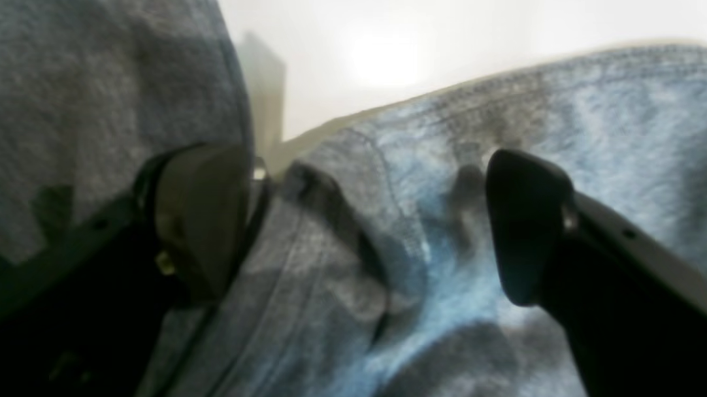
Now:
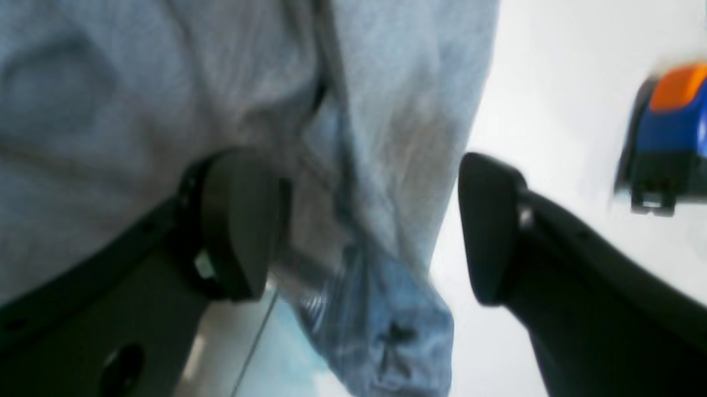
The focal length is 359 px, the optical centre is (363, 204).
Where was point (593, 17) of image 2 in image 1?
out of view
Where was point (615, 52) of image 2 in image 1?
out of view
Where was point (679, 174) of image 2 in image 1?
out of view
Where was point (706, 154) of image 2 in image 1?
out of view
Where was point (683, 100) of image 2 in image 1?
out of view
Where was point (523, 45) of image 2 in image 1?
out of view
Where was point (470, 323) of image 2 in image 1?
out of view
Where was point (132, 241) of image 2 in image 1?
on the gripper
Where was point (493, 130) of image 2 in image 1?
out of view
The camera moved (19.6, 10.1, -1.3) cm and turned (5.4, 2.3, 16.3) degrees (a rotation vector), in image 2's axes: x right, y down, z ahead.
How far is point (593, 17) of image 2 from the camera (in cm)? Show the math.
In image 1: out of view, so can't triangulate
Depth: about 20.4 cm
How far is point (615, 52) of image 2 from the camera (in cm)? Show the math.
In image 1: out of view, so can't triangulate
Depth: about 21.1 cm
